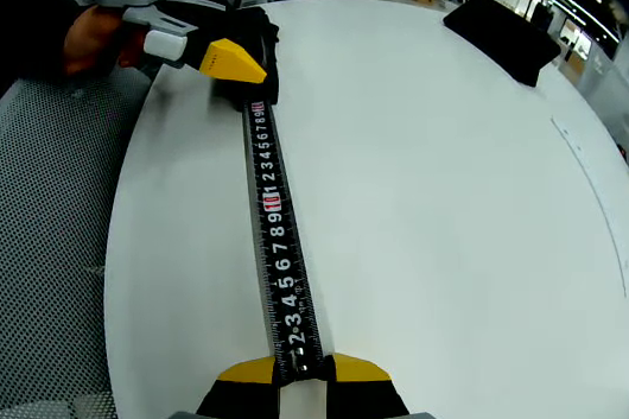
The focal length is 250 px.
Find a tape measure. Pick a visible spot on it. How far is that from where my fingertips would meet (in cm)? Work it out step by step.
Where the fingertips would meet: pixel (311, 345), depth: about 12.5 cm
Tape measure: pixel (286, 298), depth: about 11.8 cm
Forward = object depth - fingertip depth = 11.8 - 12.5 = -0.7 cm
Right of the fingertips: about -1.2 cm
Down from the fingertips: about -2.9 cm
Total distance = sqrt(forward^2 + right^2 + down^2) = sqrt((-0.7)^2 + (-1.2)^2 + (-2.9)^2) = 3.2 cm
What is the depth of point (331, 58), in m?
0.238
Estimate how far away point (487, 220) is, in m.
0.158
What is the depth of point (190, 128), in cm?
20.2
